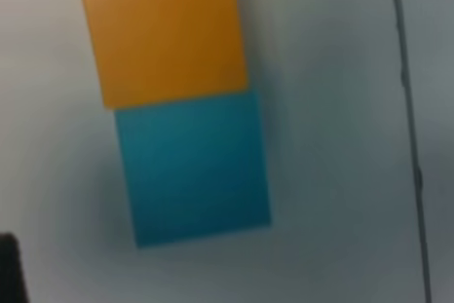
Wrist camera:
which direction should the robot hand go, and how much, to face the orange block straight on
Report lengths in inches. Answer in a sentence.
The offset is 0.6 inches left and 1.1 inches up.

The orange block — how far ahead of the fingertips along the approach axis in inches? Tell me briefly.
2.8 inches.

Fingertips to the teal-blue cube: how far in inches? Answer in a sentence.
I'd put it at 2.6 inches.

